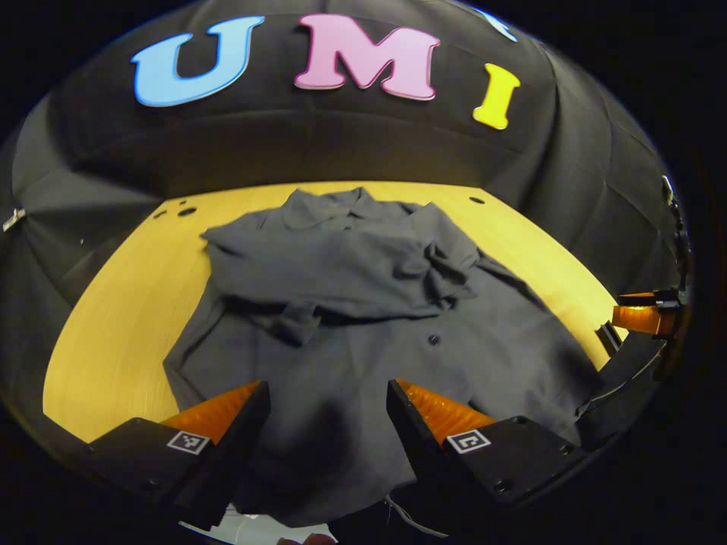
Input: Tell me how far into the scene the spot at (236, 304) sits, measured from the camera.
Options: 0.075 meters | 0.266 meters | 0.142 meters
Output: 0.266 meters
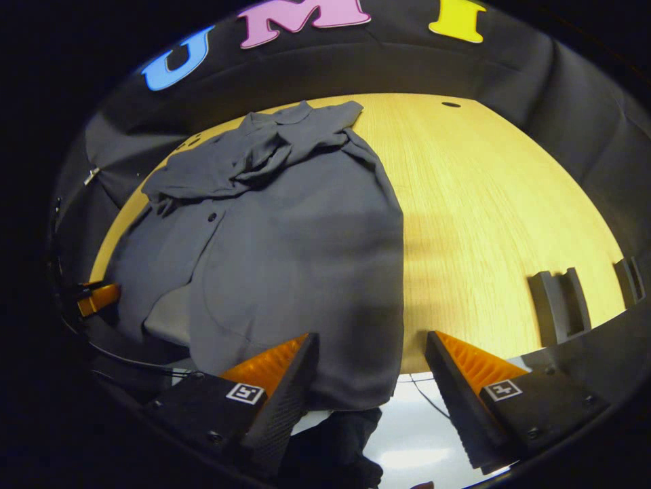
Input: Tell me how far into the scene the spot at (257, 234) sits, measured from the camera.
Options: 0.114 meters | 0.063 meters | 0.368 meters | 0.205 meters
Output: 0.205 meters
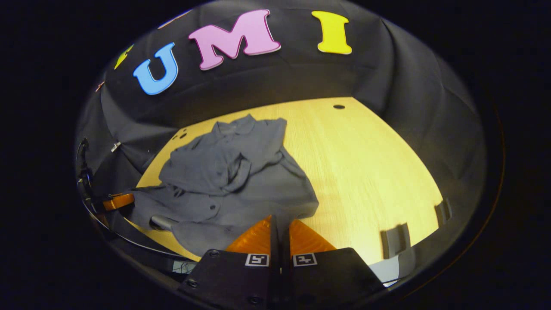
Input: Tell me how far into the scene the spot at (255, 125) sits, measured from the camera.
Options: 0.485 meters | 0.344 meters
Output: 0.485 meters
